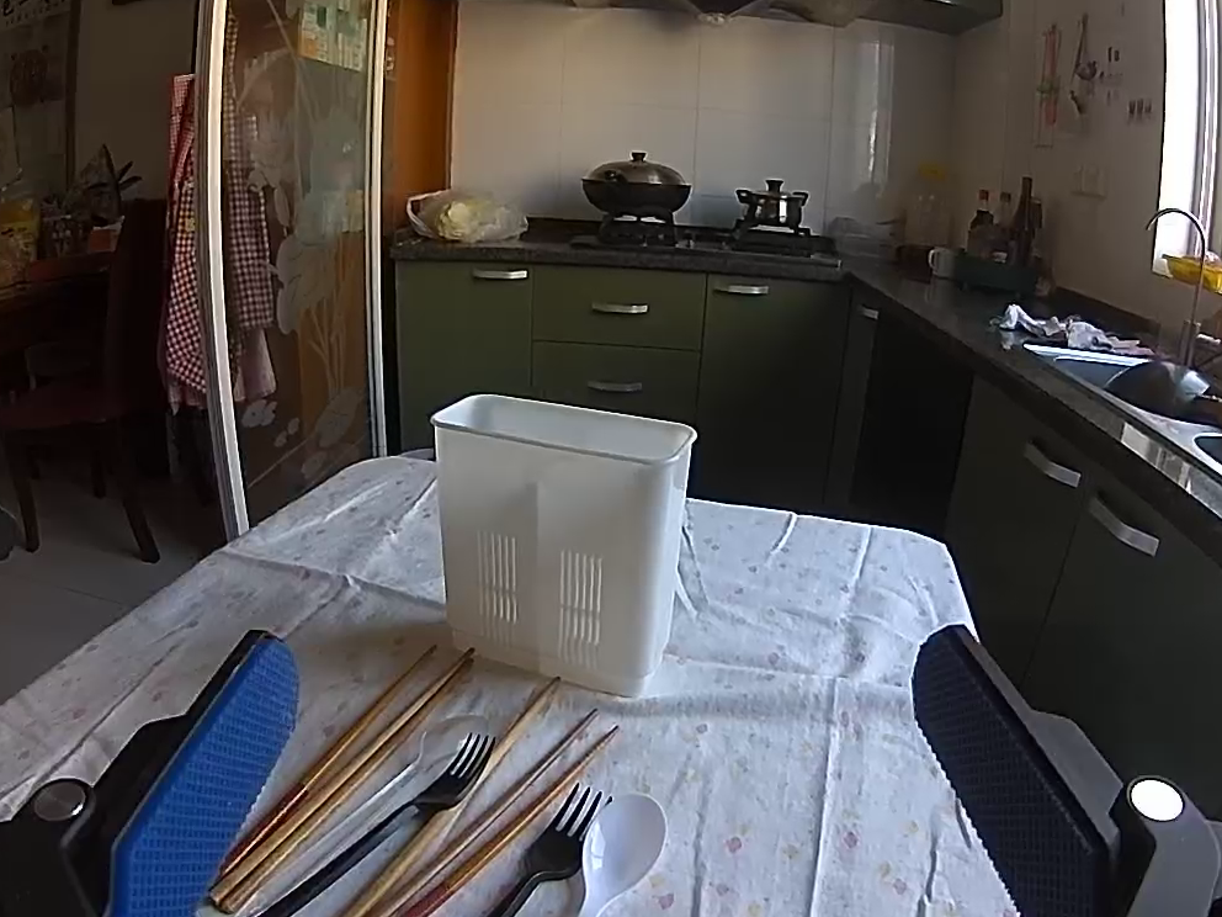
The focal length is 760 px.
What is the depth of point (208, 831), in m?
0.080
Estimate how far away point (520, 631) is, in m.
0.450
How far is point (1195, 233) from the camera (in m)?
1.244
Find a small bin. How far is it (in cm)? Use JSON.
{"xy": [557, 505], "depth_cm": 40.9}
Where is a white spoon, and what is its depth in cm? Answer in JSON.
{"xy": [626, 839], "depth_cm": 32.7}
